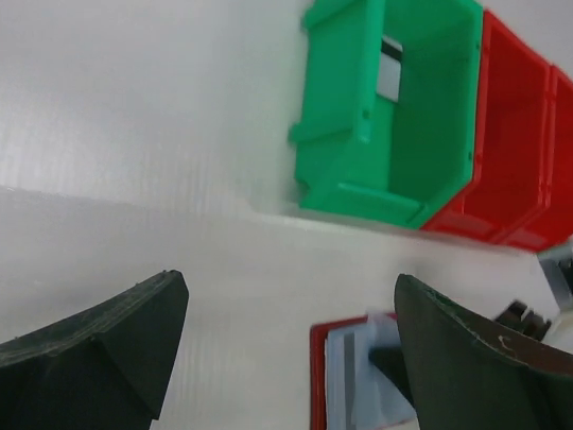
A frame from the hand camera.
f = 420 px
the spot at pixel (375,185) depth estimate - 0.36 m.
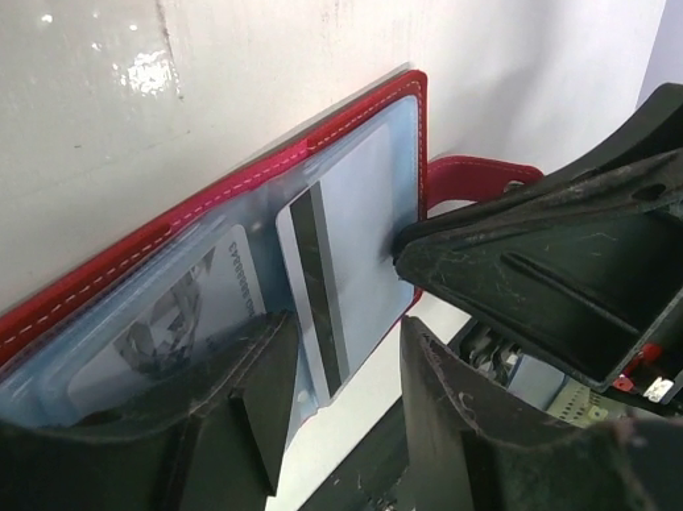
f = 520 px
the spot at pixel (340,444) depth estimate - 0.23 m.
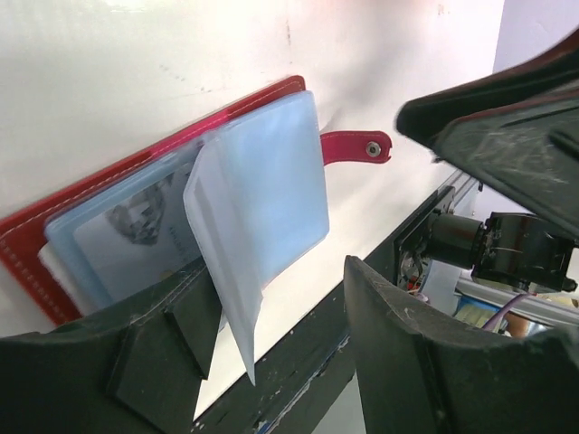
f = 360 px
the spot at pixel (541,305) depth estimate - 0.68 m.
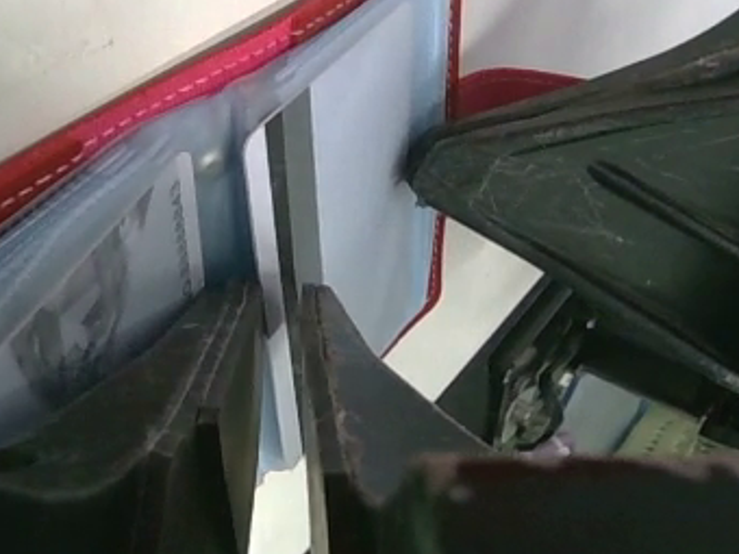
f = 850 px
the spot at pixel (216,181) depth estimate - 0.13 m.
